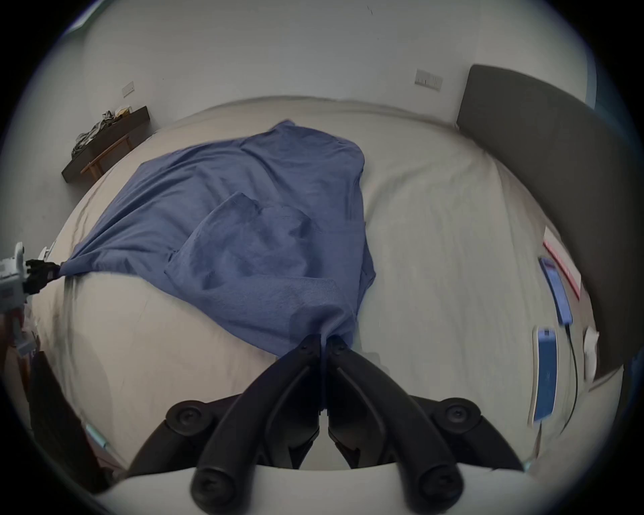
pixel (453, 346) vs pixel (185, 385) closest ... Pixel (185, 385).
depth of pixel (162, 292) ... 7.0 in.
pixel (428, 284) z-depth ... 7.7 in.
